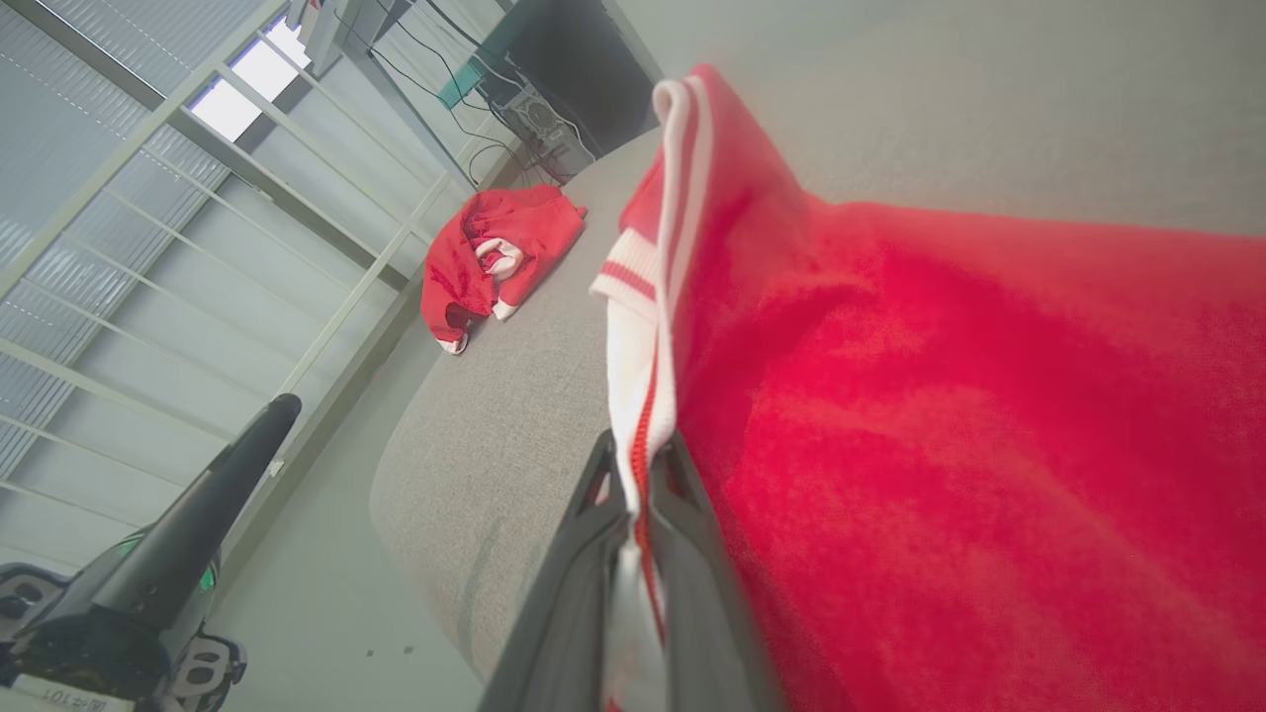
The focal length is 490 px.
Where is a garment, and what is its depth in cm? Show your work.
Position in the image: (502, 240)
Edge pixels: (429, 328), (550, 185)
Span in the image = √((550 - 429)² + (328 - 185)²) = 187 px
True span ≈ 18.5 cm
Depth = focal length · true span / span in the image = 490 · 18.5 / 187 = 48.5 cm
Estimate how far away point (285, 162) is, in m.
1.82
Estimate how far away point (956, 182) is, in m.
0.19
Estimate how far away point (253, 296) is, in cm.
182.2
